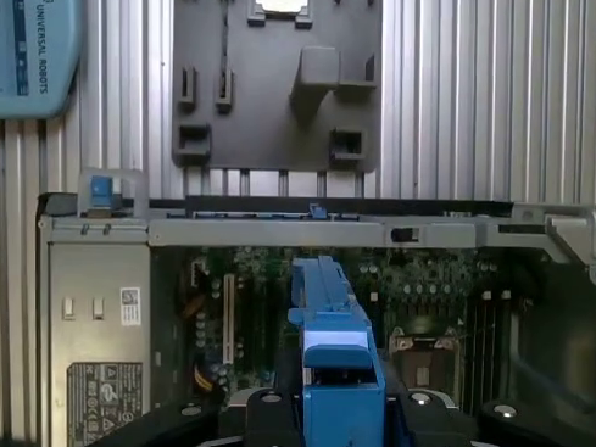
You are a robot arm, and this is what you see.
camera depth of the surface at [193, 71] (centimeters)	45
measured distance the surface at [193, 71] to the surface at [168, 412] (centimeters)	40
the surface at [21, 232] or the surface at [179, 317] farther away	surface at [21, 232]
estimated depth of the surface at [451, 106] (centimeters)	50
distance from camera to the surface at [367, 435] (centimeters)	11
